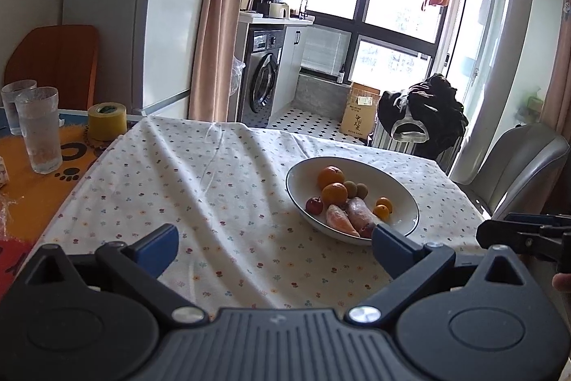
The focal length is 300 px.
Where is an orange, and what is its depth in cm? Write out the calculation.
Pixel: (330, 174)
Opposite edges: (317, 180), (342, 172)
Span in the image = sqrt((342 - 317)^2 + (180 - 172)^2) = 26 px
True span ≈ 4.1 cm
Depth = focal length * true span / span in the image = 300 * 4.1 / 26 = 47.3 cm
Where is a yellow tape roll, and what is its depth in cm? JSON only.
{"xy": [107, 117], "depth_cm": 48.4}
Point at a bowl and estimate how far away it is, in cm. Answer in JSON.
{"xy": [300, 178], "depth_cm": 45.5}
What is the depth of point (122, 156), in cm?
44.7
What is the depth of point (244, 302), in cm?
27.4
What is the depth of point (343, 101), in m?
2.809
